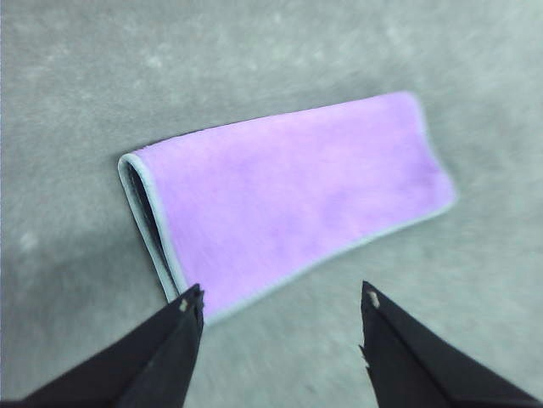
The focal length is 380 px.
What's the camera depth reading for pixel (355, 201)? Answer: approximately 30.8 centimetres
23 centimetres: is pixel (358, 252) farther than that from the camera? Answer: yes
Find the difference in distance from the camera, pixel (435, 32) versus pixel (333, 28). Answer: approximately 6.9 centimetres
Looking at this photo, would you say pixel (182, 300) is nearer to the camera than pixel (459, 168)? Answer: yes
Estimate how far pixel (355, 201) lies from pixel (372, 289) in the physical scene. Answer: approximately 18.8 centimetres
